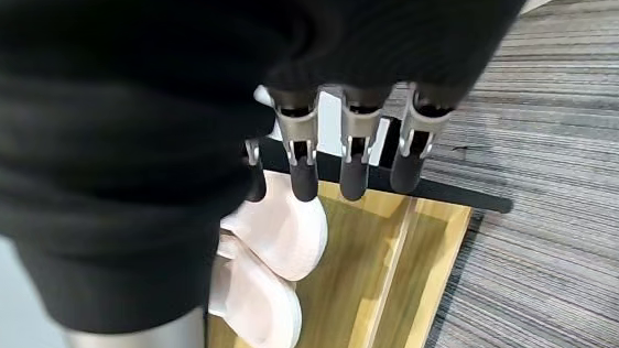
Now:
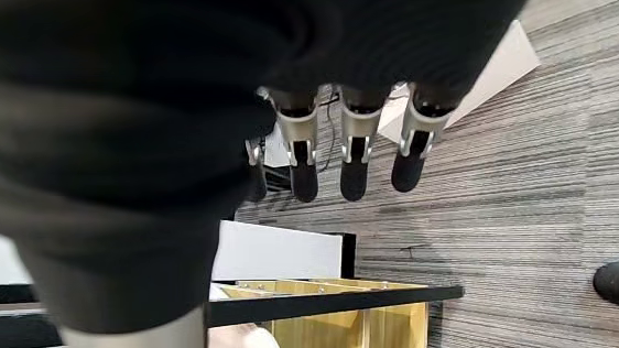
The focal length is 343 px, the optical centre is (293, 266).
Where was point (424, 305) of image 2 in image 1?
[468, 212]
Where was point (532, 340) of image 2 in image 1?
[570, 270]
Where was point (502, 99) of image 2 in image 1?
out of view
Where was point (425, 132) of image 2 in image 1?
on the gripper
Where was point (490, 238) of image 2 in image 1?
[566, 151]
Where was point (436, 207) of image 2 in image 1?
[513, 102]
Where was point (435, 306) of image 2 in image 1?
[475, 219]
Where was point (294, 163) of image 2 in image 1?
on the gripper
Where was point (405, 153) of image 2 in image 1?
on the gripper
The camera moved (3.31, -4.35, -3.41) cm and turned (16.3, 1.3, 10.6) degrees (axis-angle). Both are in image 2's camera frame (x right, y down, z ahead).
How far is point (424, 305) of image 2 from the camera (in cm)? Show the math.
Same point in image 1: (468, 212)
Lens distortion: small
Without the rotation = (468, 212) rotated by (-16.3, -1.3, -10.6) degrees = (452, 280)
Parallax in x = 452 - 424 = 28 px
Pixels from centre = 452 - 293 = 159 px
Depth = (focal length * move right - pixels from centre * move ahead) / parallax = (343 * 3.31 - 159 * (-3.41)) / 28 = (1135.33 - (-542.19)) / 28 = 1677.52 / 28 = 59.9 cm
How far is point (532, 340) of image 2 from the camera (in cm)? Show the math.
Same point in image 1: (570, 270)
Lens distortion: small
Without the rotation = (570, 270) rotated by (-16.3, -1.3, -10.6) degrees = (569, 317)
Parallax in x = 569 - 532 = 37 px
Pixels from centre = 569 - 293 = 276 px
Depth = (focal length * move right - pixels from centre * move ahead) / parallax = (343 * 3.31 - 276 * (-3.41)) / 37 = (1135.33 - (-941.16)) / 37 = 2076.49 / 37 = 56.1 cm
